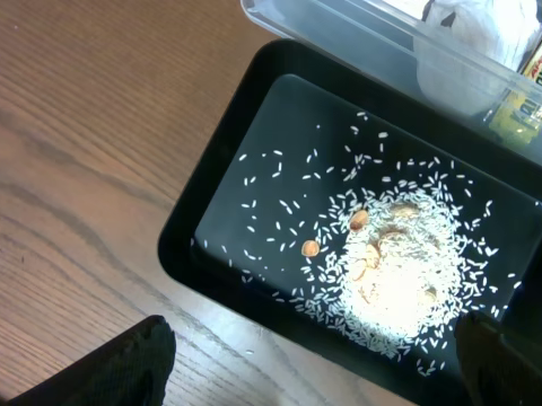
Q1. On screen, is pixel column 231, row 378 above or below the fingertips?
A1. below

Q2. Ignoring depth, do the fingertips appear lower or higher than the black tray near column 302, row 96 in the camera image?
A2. lower

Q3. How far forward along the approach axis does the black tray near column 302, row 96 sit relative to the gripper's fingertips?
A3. 22.9 cm

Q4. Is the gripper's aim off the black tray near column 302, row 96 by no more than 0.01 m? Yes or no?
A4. no

